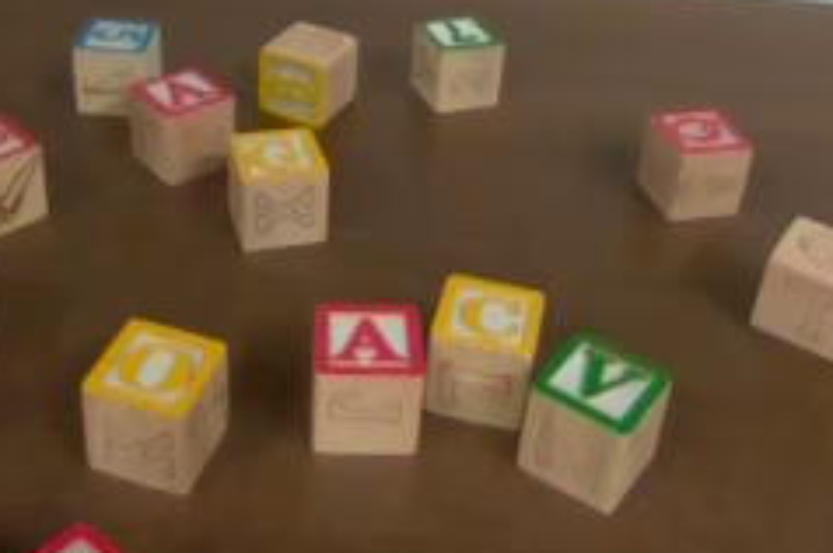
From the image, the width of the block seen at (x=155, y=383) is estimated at 41 mm.
